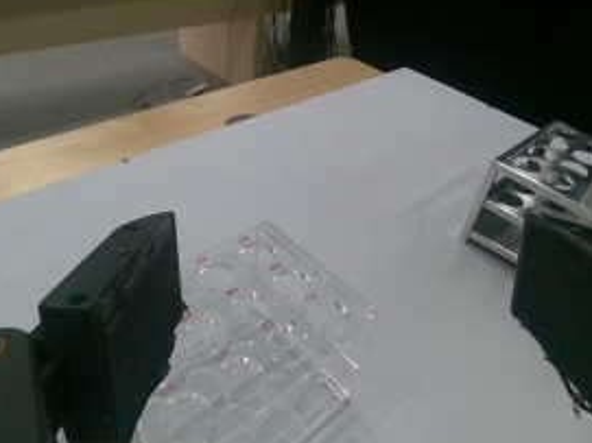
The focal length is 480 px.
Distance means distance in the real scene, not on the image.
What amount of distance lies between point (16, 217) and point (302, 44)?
132.8 cm

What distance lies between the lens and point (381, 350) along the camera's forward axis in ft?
0.914

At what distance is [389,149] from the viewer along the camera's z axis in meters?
0.460

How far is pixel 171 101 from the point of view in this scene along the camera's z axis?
1.948 metres

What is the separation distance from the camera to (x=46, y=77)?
6.661ft

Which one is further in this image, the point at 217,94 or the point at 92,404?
the point at 217,94

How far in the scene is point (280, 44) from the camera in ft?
5.904

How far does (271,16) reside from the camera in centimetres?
177.3

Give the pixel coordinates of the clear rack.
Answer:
[274, 367]

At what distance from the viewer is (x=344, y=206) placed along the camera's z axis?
38.2cm

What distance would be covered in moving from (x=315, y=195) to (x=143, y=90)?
1.828 metres

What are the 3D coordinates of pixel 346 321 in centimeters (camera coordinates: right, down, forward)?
(2.2, 4.3, 20.3)

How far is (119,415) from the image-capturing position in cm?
7.0

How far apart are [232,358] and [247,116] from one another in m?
0.380

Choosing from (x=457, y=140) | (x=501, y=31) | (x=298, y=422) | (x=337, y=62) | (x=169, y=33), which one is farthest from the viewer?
(x=169, y=33)

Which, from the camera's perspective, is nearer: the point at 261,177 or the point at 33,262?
the point at 33,262

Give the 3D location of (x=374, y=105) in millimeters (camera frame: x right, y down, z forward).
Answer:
(87, -128, 529)

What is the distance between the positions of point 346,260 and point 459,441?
0.137 metres
